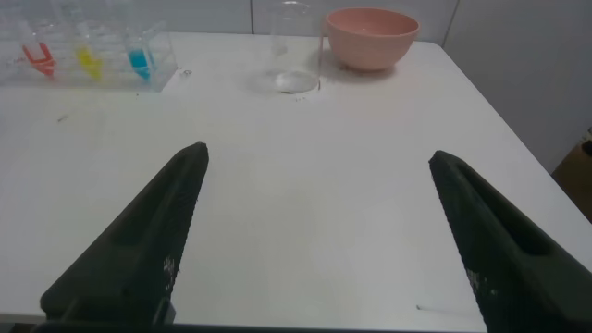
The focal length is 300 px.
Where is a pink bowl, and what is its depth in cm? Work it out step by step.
Location: (364, 47)
Opposite edges: (328, 39), (413, 39)
Size in the image = 413 - 328 = 85 px
Actual size: about 12.7 cm
Depth = focal length * actual size / size in the image = 300 * 12.7 / 85 = 44.8 cm
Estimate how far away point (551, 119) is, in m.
0.713
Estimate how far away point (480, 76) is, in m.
0.659
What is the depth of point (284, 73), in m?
0.491
